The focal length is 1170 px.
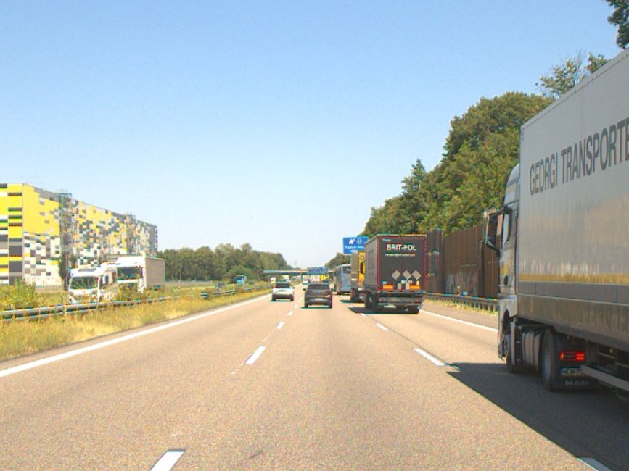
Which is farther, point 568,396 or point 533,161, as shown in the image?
point 533,161

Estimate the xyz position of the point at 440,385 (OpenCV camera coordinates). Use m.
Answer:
(1.87, 2.13, 17.24)

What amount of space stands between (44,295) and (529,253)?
19.2 metres

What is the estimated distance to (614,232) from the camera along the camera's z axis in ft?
44.4

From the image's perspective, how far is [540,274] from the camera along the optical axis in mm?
17671

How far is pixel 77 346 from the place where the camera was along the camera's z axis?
2724 cm

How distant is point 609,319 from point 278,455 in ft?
16.4

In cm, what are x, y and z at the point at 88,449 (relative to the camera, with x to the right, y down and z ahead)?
(-204, 184, 1053)

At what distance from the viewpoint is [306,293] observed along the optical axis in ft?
234

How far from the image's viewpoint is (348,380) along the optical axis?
18201 mm

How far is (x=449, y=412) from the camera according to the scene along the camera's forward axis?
13797 mm

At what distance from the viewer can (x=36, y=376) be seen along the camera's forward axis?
18.9 meters

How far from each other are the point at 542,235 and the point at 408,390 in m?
3.21

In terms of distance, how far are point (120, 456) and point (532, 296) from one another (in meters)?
10.1

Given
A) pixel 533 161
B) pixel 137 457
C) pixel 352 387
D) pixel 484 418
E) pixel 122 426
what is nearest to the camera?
pixel 137 457

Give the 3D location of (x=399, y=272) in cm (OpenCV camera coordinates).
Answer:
(436, 182, 5993)

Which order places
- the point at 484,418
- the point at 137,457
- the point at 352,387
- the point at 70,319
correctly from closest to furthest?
1. the point at 137,457
2. the point at 484,418
3. the point at 352,387
4. the point at 70,319

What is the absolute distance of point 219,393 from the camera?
16.0 m

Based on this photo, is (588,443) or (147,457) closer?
(147,457)

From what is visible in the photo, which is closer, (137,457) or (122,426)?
(137,457)

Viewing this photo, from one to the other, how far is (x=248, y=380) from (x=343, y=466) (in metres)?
8.59

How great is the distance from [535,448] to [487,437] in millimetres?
903

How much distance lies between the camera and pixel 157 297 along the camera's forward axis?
2058 inches
